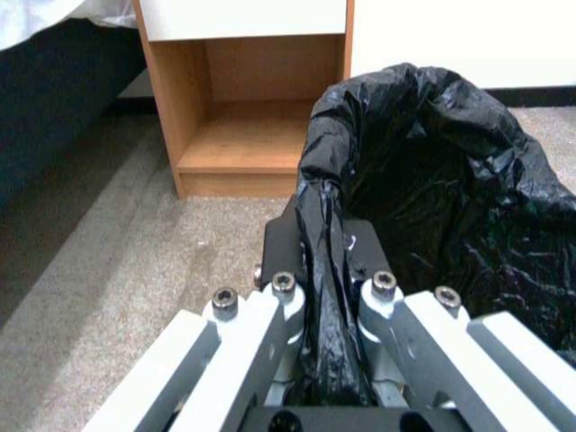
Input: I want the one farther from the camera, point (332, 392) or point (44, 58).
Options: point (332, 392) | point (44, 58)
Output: point (44, 58)
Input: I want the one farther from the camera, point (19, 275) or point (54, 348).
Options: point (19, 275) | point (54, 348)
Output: point (19, 275)
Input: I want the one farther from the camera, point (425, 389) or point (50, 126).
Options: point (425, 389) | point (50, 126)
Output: point (50, 126)
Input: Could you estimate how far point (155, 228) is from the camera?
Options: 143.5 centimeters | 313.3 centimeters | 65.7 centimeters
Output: 65.7 centimeters
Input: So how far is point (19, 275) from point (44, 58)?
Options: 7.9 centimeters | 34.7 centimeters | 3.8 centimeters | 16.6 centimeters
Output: 34.7 centimeters
